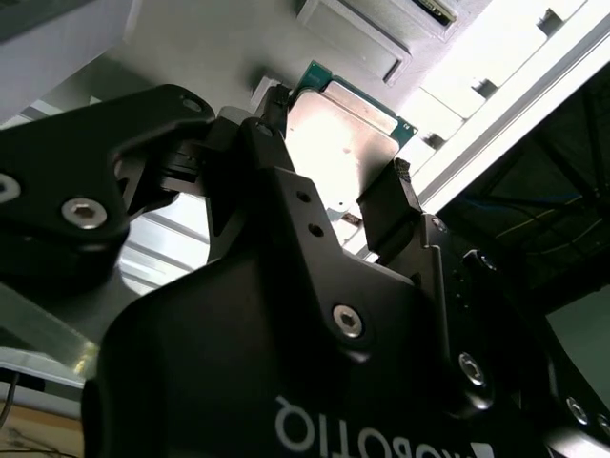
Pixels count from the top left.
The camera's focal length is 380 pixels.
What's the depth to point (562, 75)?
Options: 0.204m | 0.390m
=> 0.204m
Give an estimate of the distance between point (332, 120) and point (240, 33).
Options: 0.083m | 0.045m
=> 0.083m
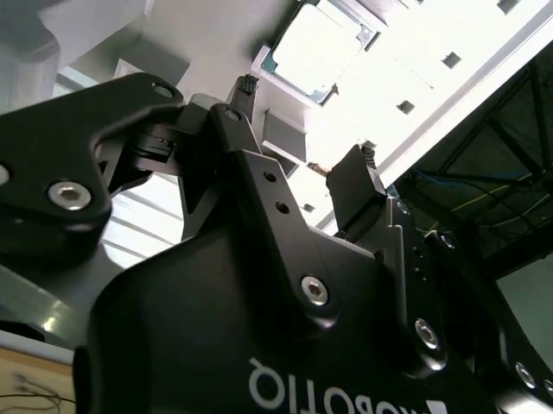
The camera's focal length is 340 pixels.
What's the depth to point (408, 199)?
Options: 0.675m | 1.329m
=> 1.329m
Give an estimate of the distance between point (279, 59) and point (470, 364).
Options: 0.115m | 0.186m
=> 0.186m
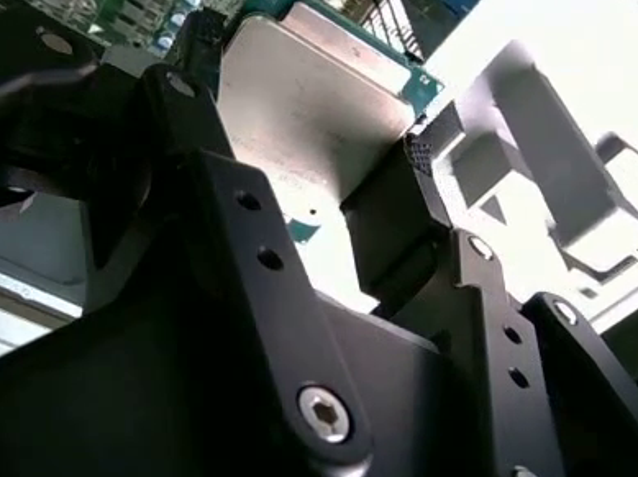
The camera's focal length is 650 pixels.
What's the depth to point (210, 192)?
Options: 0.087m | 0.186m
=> 0.087m
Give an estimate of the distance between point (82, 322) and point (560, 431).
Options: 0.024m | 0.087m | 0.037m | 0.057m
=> 0.087m
